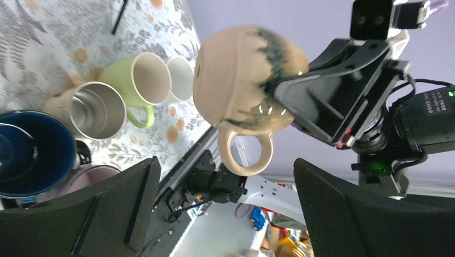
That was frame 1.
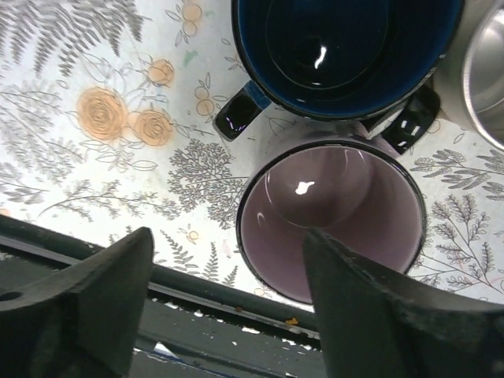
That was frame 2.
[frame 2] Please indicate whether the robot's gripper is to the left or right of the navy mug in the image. left
